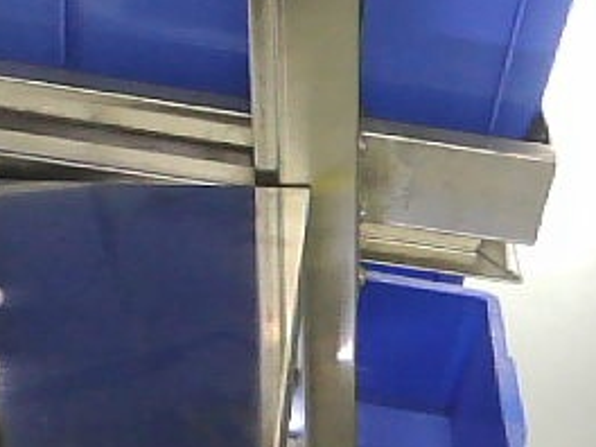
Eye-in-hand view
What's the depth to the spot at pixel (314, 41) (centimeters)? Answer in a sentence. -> I'd say 65.6 centimetres.
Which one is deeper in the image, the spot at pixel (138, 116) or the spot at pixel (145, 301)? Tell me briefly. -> Farther: the spot at pixel (138, 116)
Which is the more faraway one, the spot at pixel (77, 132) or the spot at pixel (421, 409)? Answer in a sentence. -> The spot at pixel (421, 409) is the farther one.
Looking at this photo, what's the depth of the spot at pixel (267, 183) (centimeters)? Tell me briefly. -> Maybe 70.9 centimetres.
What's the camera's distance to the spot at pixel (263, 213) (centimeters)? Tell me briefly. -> 67.8 centimetres or so.
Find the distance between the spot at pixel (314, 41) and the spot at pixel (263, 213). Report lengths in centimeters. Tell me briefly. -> Best guess: 10.6 centimetres.
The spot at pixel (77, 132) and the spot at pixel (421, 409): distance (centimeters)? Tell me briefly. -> Roughly 82.6 centimetres.
